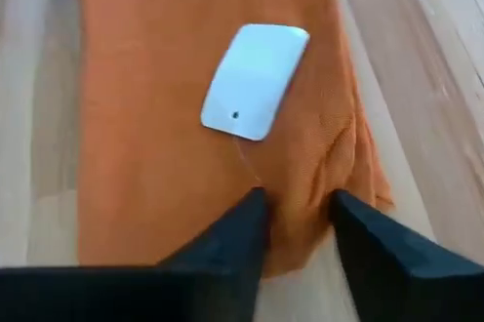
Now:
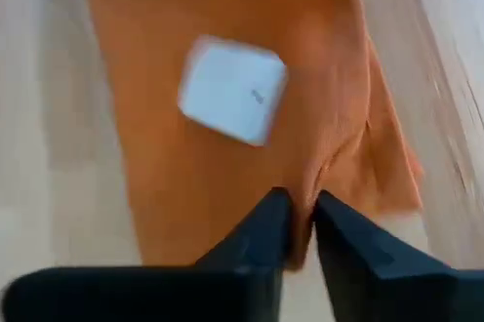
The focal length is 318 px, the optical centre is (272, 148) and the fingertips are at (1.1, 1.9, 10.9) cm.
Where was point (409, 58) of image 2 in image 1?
[410, 64]
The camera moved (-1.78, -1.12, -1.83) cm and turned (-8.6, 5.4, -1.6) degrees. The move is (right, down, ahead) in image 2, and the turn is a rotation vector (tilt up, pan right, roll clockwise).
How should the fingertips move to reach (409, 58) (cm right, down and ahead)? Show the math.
In image 1: (410, 64)
Lens distortion: small
With the camera's turn undone = (410, 64) rotated by (8.6, -5.4, 1.6) degrees = (385, 18)
Parallax in y = 18 - 58 = -40 px
Pixels from centre = 18 - 148 = -130 px
Depth = (focal length * move down - pixels from centre * move ahead) / parallax = (318 * (-1.12) - (-130) * (-1.83)) / (-40) = (-356.16 - 237.9) / (-40) = -594.06 / (-40) = 14.9 cm
Right of the camera = (x - centre x) * depth / focal length = (409 - 272) * 14.9 / 318 = 6.4 cm
Down from the camera = (y - centre y) * depth / focal length = (58 - 148) * 14.9 / 318 = -4.2 cm
From the fingertips = (right, down, depth) - fingertips = (6.4, -4.2, 14.9) - (1.1, 1.9, 10.9) = (5.3, -6.1, 4.0) cm
Between the fingers? no
